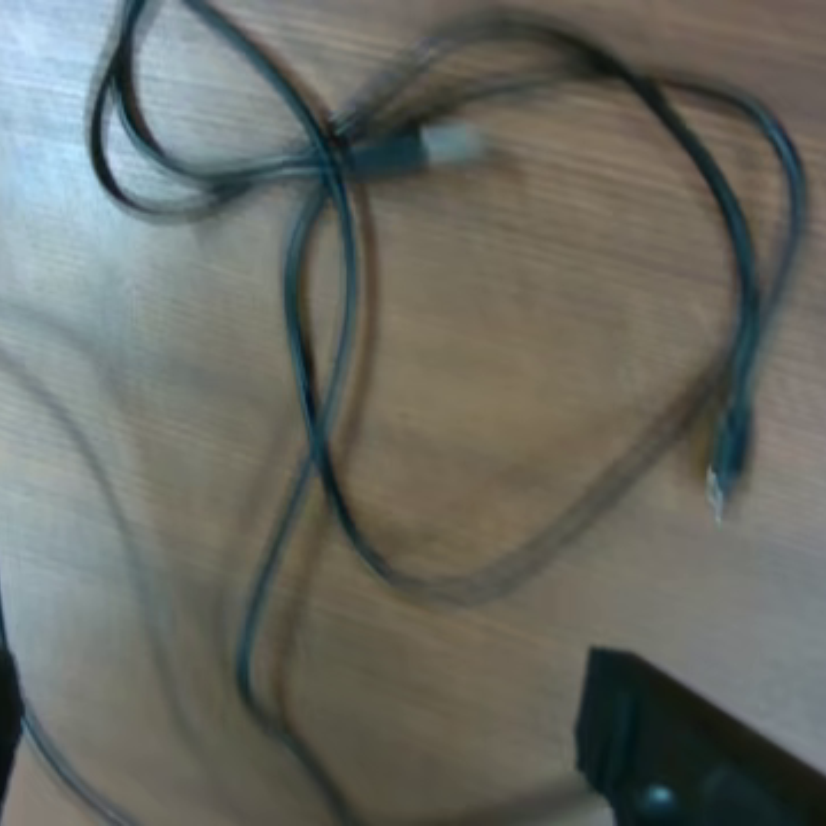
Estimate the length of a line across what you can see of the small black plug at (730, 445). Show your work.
Physical size ≈ 2.9 cm
Edge pixels: (715, 516), (740, 404)
Size in the image = √((740 - 715)² + (516 - 404)²) = 115 px
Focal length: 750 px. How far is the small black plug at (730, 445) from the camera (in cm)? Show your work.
Depth = focal length × physical size / size in the image = 750 × 2.9 / 115 = 18.9 cm
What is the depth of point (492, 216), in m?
0.185
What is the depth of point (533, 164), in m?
0.181
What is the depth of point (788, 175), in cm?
17.1
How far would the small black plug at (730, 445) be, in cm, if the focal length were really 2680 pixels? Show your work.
Depth = focal length × physical size / size in the image = 2680 × 2.9 / 115 = 67.6 cm
